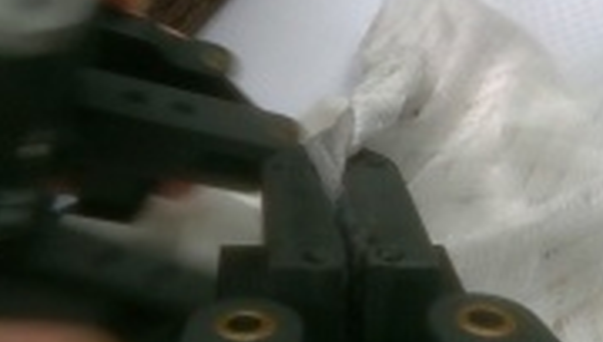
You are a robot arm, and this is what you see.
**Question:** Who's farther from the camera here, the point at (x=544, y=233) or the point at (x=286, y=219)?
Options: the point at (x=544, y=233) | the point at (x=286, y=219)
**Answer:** the point at (x=544, y=233)

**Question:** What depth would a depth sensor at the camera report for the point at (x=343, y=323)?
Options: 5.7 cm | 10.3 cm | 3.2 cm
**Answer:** 10.3 cm

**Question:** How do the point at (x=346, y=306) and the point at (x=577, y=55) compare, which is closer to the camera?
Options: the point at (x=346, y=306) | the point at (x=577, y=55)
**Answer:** the point at (x=346, y=306)

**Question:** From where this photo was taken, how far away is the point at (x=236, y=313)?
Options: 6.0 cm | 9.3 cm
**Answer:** 9.3 cm

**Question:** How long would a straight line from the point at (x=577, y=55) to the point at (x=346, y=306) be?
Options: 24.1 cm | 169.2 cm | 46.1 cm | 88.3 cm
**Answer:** 24.1 cm

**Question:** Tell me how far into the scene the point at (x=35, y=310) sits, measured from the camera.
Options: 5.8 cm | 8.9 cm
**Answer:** 8.9 cm

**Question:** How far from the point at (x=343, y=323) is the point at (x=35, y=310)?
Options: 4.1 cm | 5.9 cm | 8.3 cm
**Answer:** 4.1 cm

